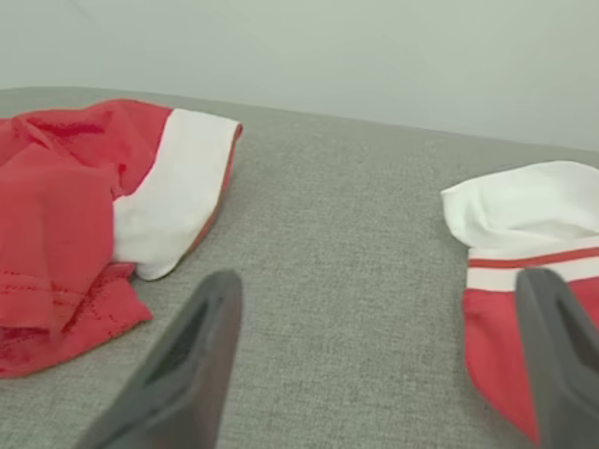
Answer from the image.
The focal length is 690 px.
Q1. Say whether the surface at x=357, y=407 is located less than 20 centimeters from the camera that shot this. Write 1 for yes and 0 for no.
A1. 0

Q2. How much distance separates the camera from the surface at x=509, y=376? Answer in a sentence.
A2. Seen from the camera, the surface at x=509, y=376 lies at a depth of 22.7 centimeters.

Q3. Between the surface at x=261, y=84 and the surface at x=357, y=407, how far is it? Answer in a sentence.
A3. The distance separating the surface at x=357, y=407 and the surface at x=261, y=84 is roughly 48.9 centimeters.

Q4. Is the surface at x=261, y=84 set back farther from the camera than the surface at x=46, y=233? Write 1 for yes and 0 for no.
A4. 1

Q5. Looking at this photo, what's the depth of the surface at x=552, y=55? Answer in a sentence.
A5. Measured from the camera, the surface at x=552, y=55 is 61.1 centimeters away.

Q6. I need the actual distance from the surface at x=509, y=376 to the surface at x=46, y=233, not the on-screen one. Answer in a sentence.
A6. The Euclidean distance from the surface at x=509, y=376 to the surface at x=46, y=233 measures 17.2 centimeters.

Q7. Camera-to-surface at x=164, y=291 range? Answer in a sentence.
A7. The distance from the camera to the surface at x=164, y=291 is 29.6 centimeters.

